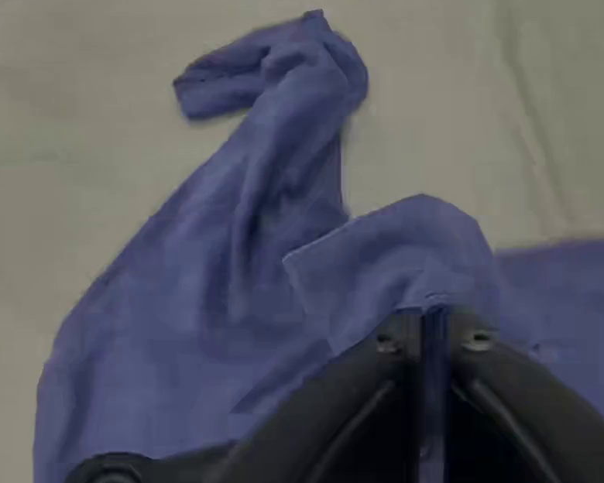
Nearer to camera: point (x=574, y=149), or point (x=388, y=47)?
Answer:
Point (x=574, y=149).
Can you see whether point (x=331, y=262) or point (x=73, y=178) is farther from the camera?
Answer:
Point (x=73, y=178).
Which sits in front relative to the camera, point (x=434, y=54) or point (x=561, y=275)?
Answer:
Point (x=561, y=275).
Guess how far point (x=547, y=362) is from the lens.
Answer:
20.6 cm.
how far point (x=561, y=275) from point (x=331, y=262)
Answer:
13.0 cm.
Between point (x=388, y=47) and point (x=547, y=362), what's the distance?
Answer:
25.6 cm.
What's the spatial distance between point (x=434, y=54) and point (x=73, y=178)?
Answer:
28.9 cm.
